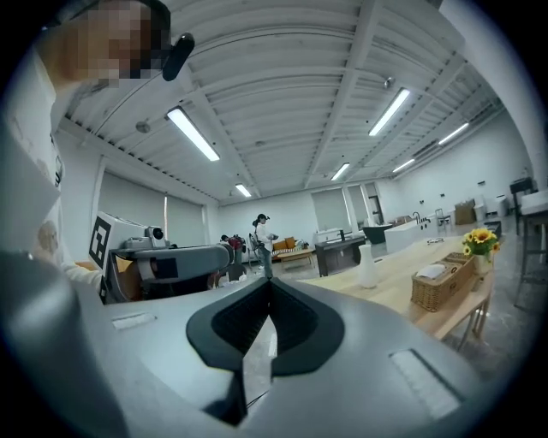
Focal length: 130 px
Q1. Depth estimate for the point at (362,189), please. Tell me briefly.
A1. Roughly 466 cm from the viewpoint.

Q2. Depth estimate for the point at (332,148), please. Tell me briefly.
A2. Roughly 296 cm from the viewpoint.

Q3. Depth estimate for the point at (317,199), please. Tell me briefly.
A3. Roughly 503 cm from the viewpoint.

